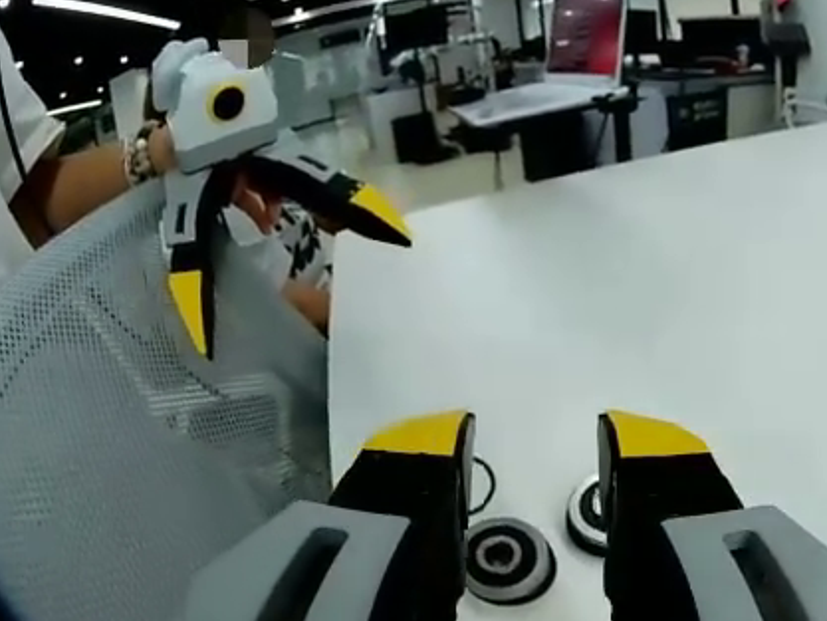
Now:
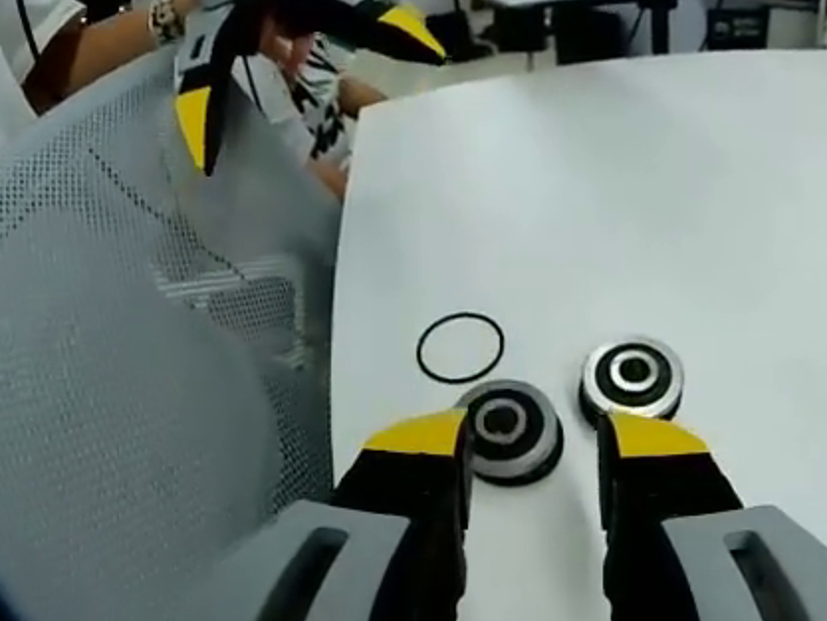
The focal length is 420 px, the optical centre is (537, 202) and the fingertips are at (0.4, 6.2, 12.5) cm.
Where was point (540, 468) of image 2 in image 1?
[535, 590]
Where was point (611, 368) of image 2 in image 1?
[593, 500]
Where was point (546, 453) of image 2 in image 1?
[541, 577]
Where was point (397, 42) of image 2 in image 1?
[369, 225]
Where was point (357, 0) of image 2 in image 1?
[328, 177]
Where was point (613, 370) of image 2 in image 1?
[595, 502]
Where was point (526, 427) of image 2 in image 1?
[521, 558]
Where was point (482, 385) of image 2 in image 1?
[479, 523]
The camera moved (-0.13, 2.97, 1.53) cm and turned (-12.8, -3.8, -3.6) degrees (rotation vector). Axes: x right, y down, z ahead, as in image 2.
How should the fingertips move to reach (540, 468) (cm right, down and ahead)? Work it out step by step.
Same point in image 1: (535, 590)
Lens distortion: too large to triangulate
Depth by eye ~ 12.9 cm
Right of the camera ~ 0.1 cm
Down from the camera ~ 9.5 cm
Offset = (right, down, depth) - fingertips = (0.1, 9.5, 12.9) - (0.4, 6.2, 12.5) = (-0.3, 3.3, 0.4) cm
If I closed now, would that point be between the fingertips? no
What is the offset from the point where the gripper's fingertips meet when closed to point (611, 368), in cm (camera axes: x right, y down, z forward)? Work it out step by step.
Same point in image 1: (593, 500)
Lens distortion: too large to triangulate
Depth by eye ~ 15.4 cm
Right of the camera ~ 2.9 cm
Down from the camera ~ 6.5 cm
Offset = (right, down, depth) - fingertips = (2.9, 6.5, 15.4) - (0.4, 6.2, 12.5) = (2.5, 0.3, 2.9) cm
If I closed now, would that point be between the fingertips? no
